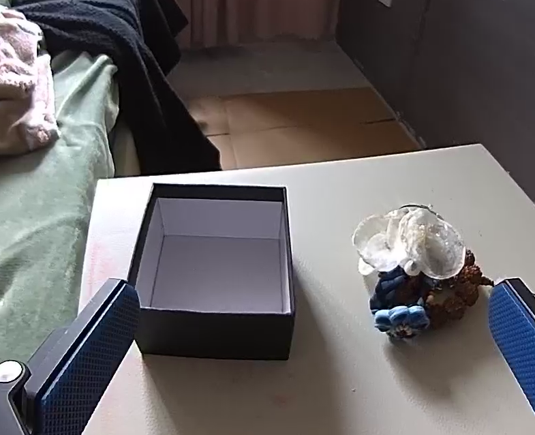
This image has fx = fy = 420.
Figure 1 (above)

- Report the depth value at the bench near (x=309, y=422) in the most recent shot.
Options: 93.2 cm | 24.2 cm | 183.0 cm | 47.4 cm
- 24.2 cm
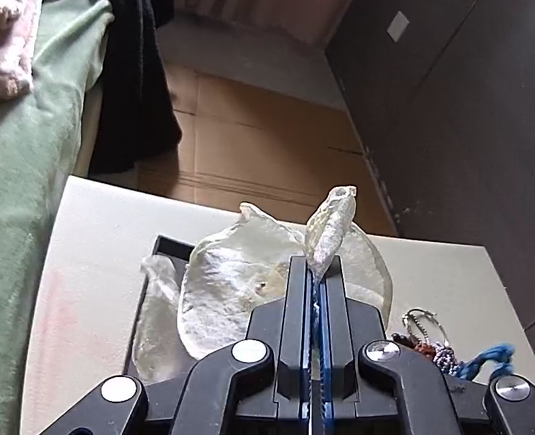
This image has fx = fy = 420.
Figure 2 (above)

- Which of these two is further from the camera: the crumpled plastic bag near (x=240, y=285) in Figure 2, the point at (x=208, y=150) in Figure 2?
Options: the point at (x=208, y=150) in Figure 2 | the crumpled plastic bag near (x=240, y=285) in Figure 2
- the point at (x=208, y=150) in Figure 2
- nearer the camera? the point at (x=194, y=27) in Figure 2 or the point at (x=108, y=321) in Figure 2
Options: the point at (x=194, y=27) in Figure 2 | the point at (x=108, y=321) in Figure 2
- the point at (x=108, y=321) in Figure 2
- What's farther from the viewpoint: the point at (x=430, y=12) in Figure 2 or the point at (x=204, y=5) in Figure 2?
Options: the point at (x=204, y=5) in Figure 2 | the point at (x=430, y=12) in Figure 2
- the point at (x=204, y=5) in Figure 2
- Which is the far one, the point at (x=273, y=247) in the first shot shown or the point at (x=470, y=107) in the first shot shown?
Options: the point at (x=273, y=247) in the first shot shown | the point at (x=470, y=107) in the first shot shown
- the point at (x=470, y=107) in the first shot shown
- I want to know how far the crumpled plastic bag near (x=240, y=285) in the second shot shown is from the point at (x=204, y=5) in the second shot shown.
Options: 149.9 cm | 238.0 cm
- 149.9 cm
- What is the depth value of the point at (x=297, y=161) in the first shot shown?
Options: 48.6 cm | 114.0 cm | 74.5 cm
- 114.0 cm
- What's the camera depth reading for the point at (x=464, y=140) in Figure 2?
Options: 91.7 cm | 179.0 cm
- 91.7 cm
